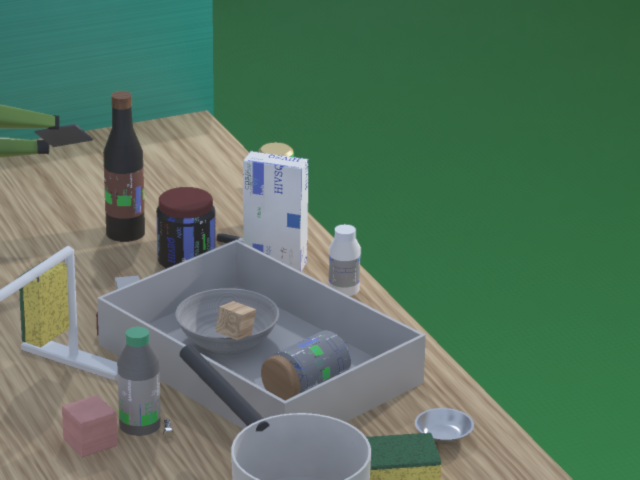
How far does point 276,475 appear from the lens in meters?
2.784

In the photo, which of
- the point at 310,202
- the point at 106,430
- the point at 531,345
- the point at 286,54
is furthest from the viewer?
the point at 286,54

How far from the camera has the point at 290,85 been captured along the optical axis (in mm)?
6188

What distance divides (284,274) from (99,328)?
0.278 metres

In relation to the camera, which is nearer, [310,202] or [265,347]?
[265,347]

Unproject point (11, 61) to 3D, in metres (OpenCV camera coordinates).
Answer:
(-0.505, -0.292, 3.617)

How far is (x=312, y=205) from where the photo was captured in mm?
5517

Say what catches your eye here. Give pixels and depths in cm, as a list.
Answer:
- bowl (444, 424): 290.7 cm
- jar (305, 365): 292.3 cm

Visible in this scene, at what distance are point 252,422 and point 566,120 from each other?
3.389 meters

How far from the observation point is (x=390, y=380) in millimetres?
2955

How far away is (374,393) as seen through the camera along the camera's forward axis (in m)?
2.940

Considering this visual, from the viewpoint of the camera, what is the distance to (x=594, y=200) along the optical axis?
5.563m

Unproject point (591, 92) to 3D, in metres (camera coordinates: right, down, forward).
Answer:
(0.759, -0.412, 6.172)

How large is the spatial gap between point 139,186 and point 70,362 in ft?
1.323

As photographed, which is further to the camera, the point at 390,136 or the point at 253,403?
the point at 390,136

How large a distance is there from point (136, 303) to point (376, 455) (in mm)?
500

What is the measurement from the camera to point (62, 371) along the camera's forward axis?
119.05 inches

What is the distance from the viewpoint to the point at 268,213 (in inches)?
128.20
